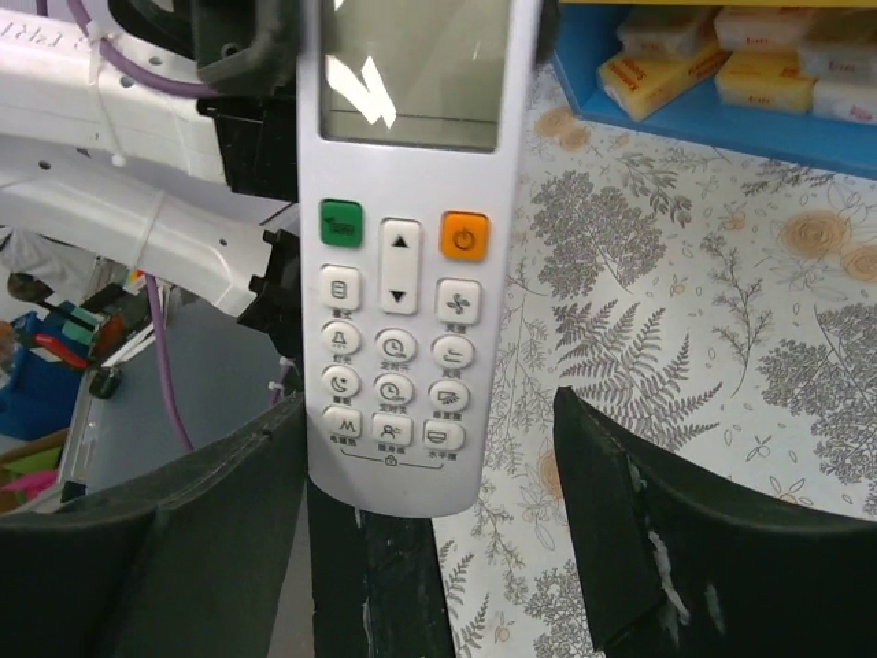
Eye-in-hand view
### What is the remaining forward travel for the fingers to reach the white remote control at (415,85)?
1.9 centimeters.

### Sideways move to line up with the white remote control at (415,85), please.
Left by 0.3 centimeters.

